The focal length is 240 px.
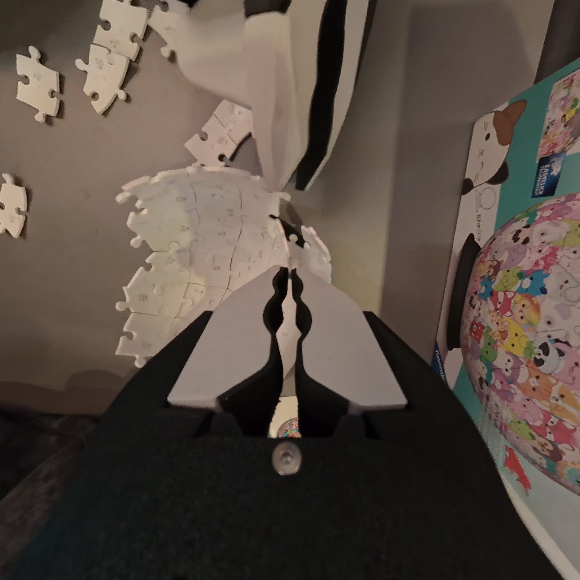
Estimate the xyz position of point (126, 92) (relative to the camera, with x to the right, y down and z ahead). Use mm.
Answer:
(-109, -132, 163)

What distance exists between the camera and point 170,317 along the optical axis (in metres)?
0.155

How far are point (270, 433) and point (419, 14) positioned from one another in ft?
1.069

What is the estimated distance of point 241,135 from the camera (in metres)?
0.164

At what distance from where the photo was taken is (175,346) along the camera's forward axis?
3.08 inches

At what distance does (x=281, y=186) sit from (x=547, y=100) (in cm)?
12.3

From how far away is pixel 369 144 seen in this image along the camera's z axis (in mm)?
163

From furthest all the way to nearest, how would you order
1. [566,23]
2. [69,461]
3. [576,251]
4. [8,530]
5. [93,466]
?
[69,461]
[8,530]
[566,23]
[576,251]
[93,466]

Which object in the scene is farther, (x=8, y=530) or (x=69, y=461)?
(x=69, y=461)

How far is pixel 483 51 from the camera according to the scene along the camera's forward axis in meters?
0.146

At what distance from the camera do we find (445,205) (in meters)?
0.171

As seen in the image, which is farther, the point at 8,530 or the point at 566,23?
the point at 8,530

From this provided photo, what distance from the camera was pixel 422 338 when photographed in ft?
0.651

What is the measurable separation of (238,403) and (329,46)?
148 mm

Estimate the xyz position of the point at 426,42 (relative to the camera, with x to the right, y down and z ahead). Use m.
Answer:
(0.082, -0.149, 0.147)

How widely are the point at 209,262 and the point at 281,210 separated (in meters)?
0.064

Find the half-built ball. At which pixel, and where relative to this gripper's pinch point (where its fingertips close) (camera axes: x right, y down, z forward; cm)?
[201, 251], offset (-5.7, -1.5, 1.6)

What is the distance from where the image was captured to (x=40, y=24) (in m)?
0.155
